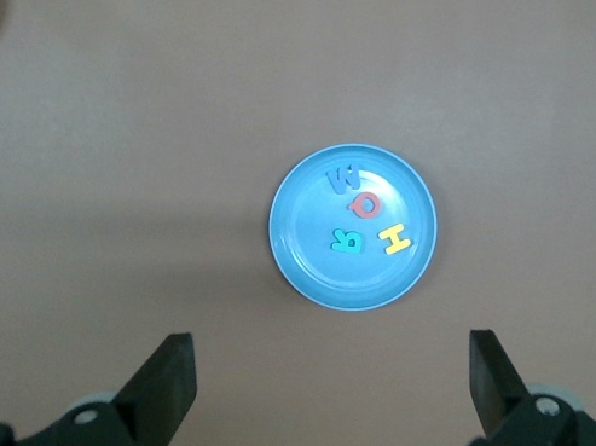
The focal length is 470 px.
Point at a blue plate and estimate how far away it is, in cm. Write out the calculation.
Position in the image: (352, 213)
Edge pixels: (270, 227), (437, 227)
Size in the image = 437 − 270 = 167 px
Physical size ≈ 19.7 cm
Distance from the camera = focal length × physical size / size in the image = 470 × 19.7 / 167 = 55.4 cm
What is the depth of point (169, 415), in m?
0.129
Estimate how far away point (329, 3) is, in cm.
57.7
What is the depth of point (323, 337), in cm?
57.3
